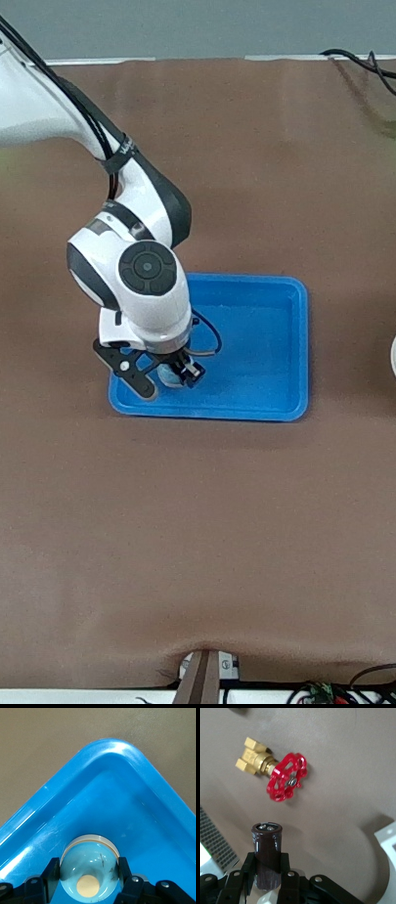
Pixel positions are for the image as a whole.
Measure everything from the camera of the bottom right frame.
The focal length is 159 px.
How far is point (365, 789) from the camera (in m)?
0.163
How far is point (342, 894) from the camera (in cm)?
9.4
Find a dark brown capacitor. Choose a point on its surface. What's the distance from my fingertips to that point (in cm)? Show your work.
Where the fingertips would meet: at (267, 867), depth ≈ 16.4 cm
Dark brown capacitor: at (266, 843), depth ≈ 14.8 cm
Forward = object depth - fingertip depth = 14.8 - 16.4 = -1.6 cm
Right of the fingertips ≈ 0.0 cm
Down from the fingertips ≈ -2.9 cm
Total distance = √(forward² + right² + down²) = √((-1.6)² + 0.0² + (-2.9)²) = 3.3 cm
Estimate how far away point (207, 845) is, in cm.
19.9
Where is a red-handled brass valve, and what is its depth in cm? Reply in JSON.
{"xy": [286, 777], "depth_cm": 13.9}
